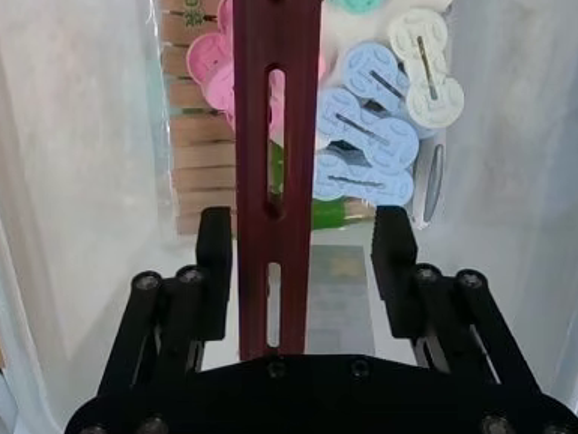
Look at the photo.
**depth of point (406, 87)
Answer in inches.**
I'd estimate 10.9 inches.

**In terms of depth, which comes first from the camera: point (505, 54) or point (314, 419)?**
Point (314, 419) is nearer the lens.

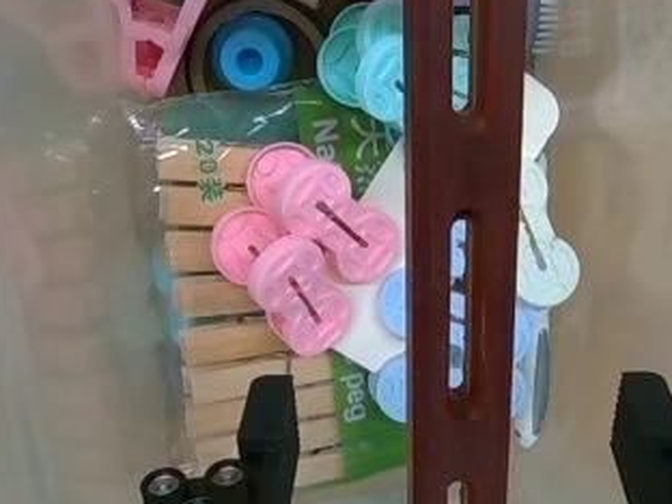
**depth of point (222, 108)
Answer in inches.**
I'd estimate 10.7 inches.

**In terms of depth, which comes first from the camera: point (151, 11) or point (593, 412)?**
Point (151, 11) is nearer the lens.

